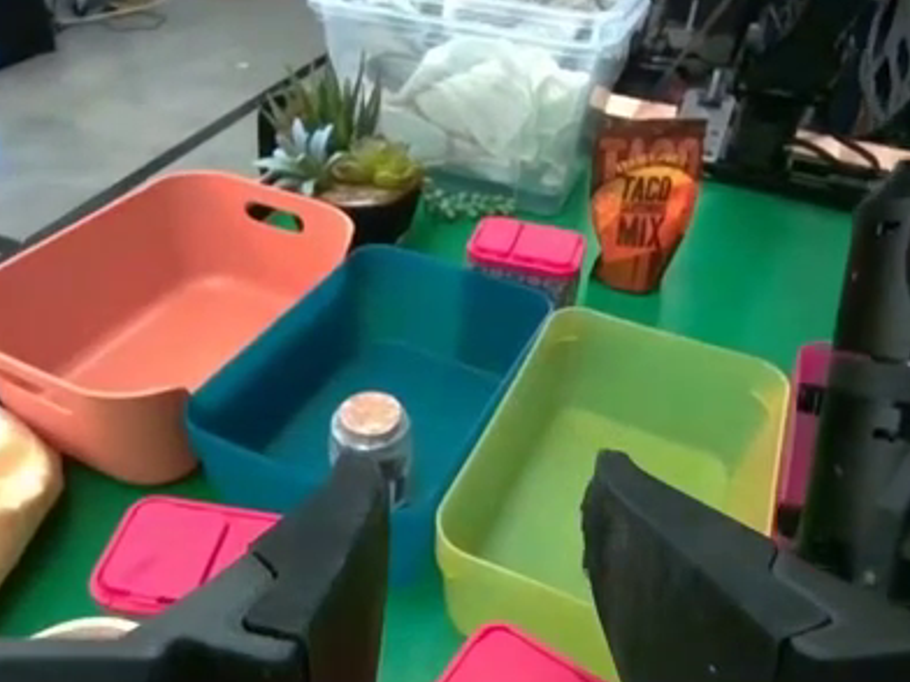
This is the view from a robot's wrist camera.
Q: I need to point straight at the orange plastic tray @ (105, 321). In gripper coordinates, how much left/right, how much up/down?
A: left by 0.210 metres, down by 0.085 metres
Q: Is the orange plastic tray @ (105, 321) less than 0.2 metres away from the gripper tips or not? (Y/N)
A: N
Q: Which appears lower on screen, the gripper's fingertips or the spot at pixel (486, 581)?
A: the spot at pixel (486, 581)
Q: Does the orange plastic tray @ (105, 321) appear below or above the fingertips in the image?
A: above
